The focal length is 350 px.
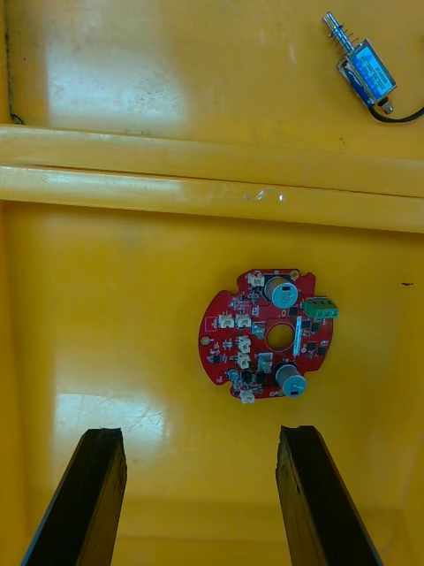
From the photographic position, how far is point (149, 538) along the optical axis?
0.271 metres

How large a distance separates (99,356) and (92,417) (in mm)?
48

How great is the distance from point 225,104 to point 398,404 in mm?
238

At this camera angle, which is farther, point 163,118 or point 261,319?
point 261,319

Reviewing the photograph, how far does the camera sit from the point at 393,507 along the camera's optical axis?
0.273m

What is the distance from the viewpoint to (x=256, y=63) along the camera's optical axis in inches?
7.52

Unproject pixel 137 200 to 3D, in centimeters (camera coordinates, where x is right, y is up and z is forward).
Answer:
(-2.8, 3.2, 14.7)

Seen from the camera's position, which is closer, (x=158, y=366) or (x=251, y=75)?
(x=251, y=75)

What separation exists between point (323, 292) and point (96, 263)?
0.147 metres

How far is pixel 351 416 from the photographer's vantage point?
0.252 metres

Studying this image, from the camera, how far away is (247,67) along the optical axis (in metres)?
0.191

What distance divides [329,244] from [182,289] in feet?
0.320

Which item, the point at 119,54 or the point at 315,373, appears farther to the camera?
the point at 315,373

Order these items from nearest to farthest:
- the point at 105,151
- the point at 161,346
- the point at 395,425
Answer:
the point at 105,151 → the point at 161,346 → the point at 395,425

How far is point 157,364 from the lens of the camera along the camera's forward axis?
23.5 cm

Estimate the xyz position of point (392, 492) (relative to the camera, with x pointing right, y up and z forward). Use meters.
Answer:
(0.149, -0.171, 0.270)

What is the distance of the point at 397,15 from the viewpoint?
0.614 ft

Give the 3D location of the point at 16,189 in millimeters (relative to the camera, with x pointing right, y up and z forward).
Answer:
(-80, 36, 147)

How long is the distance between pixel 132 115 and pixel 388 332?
216 mm

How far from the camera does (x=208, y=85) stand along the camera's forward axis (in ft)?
0.633

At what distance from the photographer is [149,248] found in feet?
0.706

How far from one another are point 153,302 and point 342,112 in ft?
0.525

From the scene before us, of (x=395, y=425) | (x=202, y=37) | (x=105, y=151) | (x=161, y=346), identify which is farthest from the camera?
(x=395, y=425)
